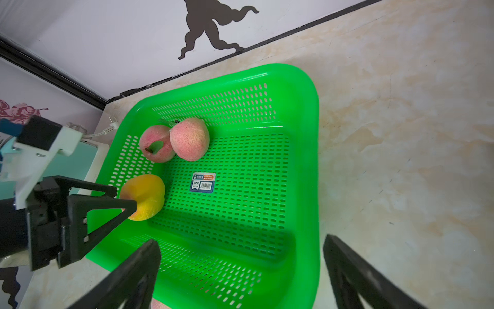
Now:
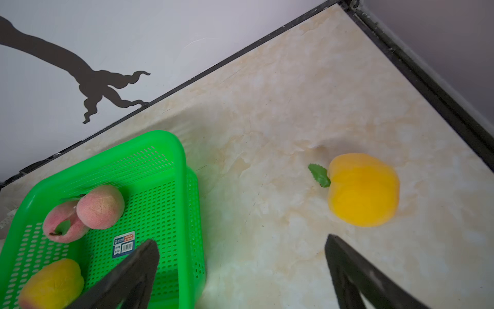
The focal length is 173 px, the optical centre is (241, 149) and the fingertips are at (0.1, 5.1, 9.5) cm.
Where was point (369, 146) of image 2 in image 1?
out of view
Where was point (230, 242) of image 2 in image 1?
[333, 225]
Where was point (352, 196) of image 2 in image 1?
out of view
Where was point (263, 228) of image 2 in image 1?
[391, 225]
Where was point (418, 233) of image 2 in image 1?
out of view
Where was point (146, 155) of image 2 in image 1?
[252, 94]
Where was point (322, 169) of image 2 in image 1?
out of view
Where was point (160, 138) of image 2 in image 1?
[280, 74]
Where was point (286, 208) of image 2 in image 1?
[441, 213]
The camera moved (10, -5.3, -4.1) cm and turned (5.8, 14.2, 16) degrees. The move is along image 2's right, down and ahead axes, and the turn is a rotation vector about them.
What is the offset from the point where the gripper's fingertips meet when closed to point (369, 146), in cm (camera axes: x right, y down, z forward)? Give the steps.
Same point in image 1: out of view, so can't triangulate
Depth by eye ≈ 25.2 cm
Right of the camera ≈ 18.8 cm
Down from the camera ≈ -0.4 cm
Offset = (right, down, depth) − fingertips = (18.8, -0.4, 25.2) − (0.1, 5.1, 9.5) = (18.7, -5.5, 15.7) cm
Would the fingertips close on that exact spot? no
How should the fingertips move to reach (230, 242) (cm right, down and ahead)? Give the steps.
Same point in image 1: (333, 225)
Lens distortion: small
Corrected for the turn = (333, 225) rotated by (-5.8, -14.2, -16) degrees = (304, 216)
Disparity in x = 304 − 230 = 74 px
Pixels from centre = 304 − 241 = 63 px
Depth = (focal length × move right − pixels from centre × move ahead) / disparity = (173 × 10 − 63 × (-4.1)) / 74 = (1730 − (-258.3)) / 74 = 1988.3 / 74 = 26.9 cm
Right of the camera ≈ -1.7 cm
Down from the camera ≈ 13.5 cm
Offset = (right, down, depth) − fingertips = (-1.7, 13.5, 26.9) − (0.1, 5.1, 9.5) = (-1.8, 8.4, 17.4) cm
Would the fingertips close on that exact spot? no
